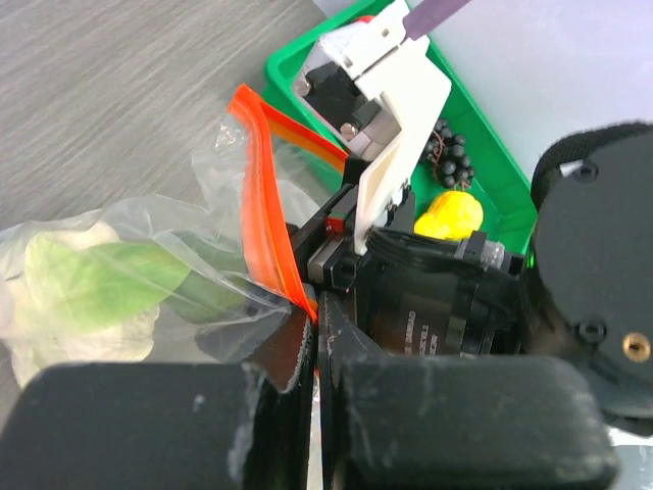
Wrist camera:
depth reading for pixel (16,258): 26.7 cm
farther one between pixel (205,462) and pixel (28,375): pixel (28,375)
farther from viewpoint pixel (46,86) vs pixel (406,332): pixel (46,86)
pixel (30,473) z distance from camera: 2.8 cm
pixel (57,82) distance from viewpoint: 32.1 cm
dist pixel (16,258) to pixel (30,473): 30.4 cm
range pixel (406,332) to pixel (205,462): 13.4 cm
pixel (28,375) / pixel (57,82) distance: 22.7 cm
